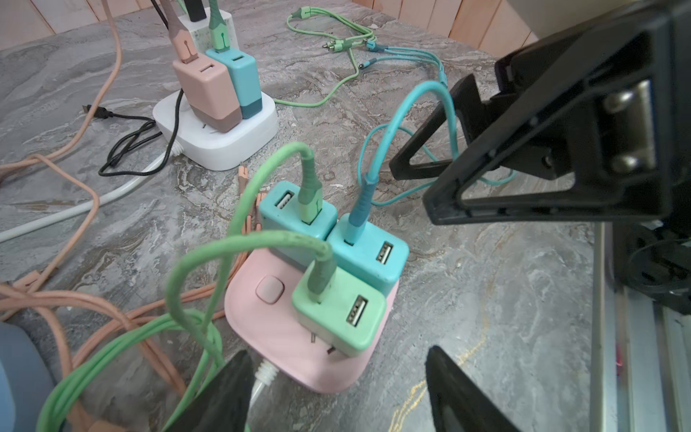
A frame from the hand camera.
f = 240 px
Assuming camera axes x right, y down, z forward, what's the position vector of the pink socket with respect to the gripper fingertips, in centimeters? -4.1, 0.7, 5.1
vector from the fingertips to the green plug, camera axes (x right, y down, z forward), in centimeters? 0.0, -1.1, 1.2
